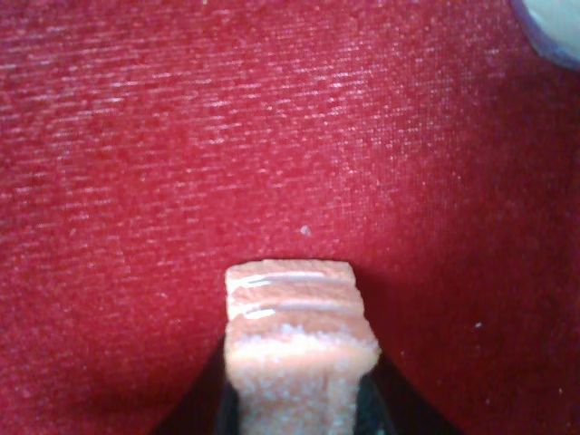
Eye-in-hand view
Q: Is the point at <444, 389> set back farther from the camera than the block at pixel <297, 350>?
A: Yes
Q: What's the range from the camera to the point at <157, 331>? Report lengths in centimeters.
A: 12.6
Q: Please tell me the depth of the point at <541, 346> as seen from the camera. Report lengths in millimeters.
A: 137
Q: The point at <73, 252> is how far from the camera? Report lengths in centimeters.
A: 11.8
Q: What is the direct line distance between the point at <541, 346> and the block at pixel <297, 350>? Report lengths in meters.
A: 0.080
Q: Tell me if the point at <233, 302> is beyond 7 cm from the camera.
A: Yes
